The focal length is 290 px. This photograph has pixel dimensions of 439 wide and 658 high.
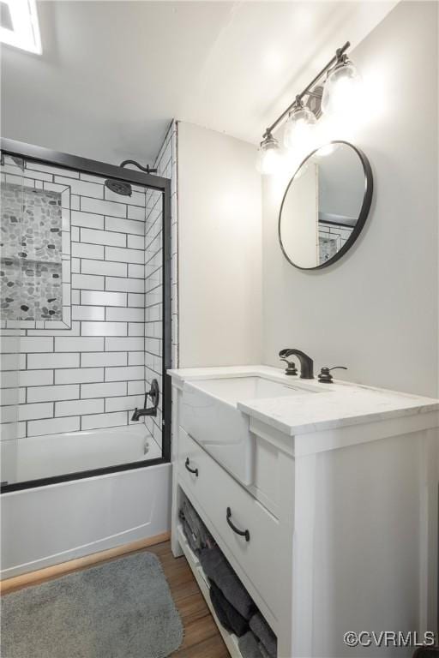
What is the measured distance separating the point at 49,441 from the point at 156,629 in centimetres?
141

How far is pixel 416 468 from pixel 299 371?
2.15 feet

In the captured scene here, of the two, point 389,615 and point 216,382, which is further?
point 216,382

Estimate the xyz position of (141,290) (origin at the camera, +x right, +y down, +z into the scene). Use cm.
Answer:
(-65, -32, 237)

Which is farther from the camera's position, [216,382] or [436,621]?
[216,382]

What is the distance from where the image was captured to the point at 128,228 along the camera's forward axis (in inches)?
91.6

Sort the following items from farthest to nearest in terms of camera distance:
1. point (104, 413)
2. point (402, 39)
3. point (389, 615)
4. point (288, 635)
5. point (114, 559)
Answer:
point (104, 413), point (114, 559), point (402, 39), point (389, 615), point (288, 635)

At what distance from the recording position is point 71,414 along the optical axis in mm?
2137

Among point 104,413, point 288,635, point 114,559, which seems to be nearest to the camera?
point 288,635

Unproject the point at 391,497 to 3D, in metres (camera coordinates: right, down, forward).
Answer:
(0.43, 0.42, 0.72)

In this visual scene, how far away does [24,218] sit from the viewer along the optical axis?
1.98 metres

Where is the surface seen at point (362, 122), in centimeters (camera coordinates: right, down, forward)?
(55, -80, 110)

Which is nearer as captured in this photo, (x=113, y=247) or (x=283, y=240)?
(x=283, y=240)

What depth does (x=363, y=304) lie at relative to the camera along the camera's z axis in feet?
3.58

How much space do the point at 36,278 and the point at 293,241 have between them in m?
1.78

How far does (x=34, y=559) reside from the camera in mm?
1304

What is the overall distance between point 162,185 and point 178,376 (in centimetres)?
111

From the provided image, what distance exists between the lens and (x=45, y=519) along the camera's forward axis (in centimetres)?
133

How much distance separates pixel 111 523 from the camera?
1441mm

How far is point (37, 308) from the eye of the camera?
205 centimetres

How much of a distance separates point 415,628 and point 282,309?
124 centimetres

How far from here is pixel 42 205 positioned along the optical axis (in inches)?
81.7

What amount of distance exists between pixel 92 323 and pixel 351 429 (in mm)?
2043
